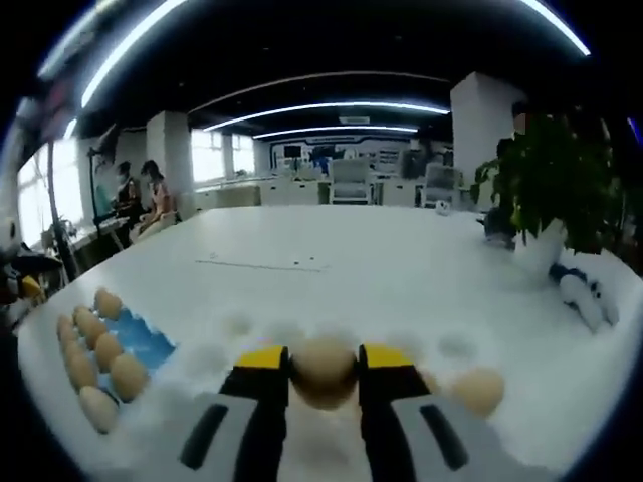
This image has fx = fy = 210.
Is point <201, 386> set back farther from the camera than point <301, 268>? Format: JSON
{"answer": false}
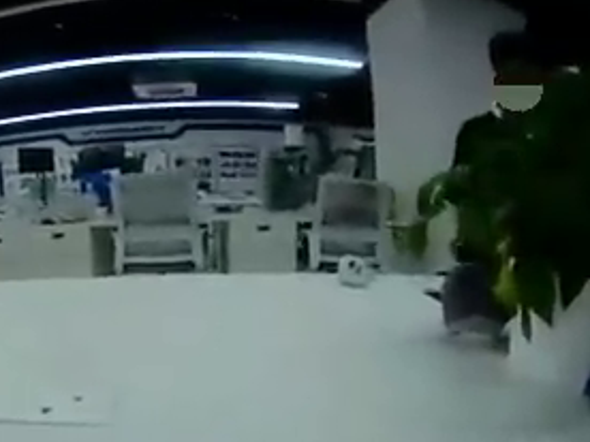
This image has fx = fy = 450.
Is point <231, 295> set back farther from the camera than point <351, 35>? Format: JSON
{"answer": false}
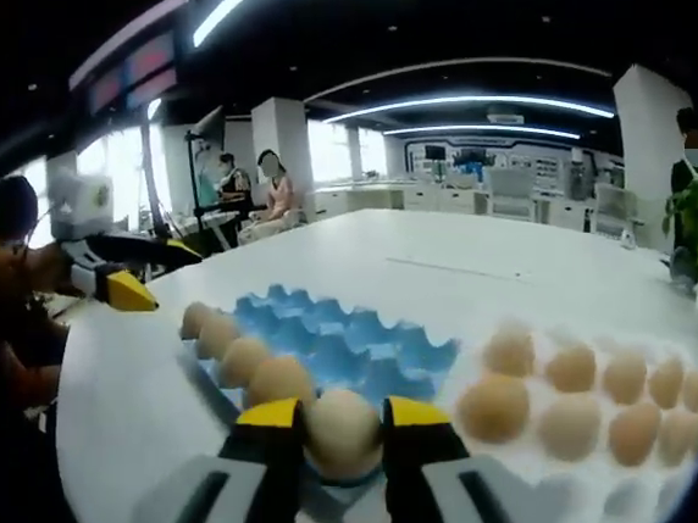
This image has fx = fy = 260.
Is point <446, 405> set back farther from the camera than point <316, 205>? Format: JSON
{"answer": false}
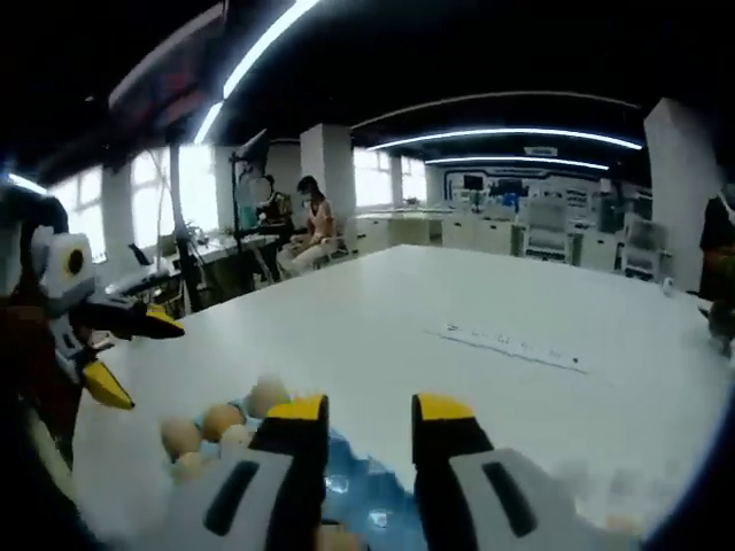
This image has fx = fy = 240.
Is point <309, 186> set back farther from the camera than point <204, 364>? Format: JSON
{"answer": true}
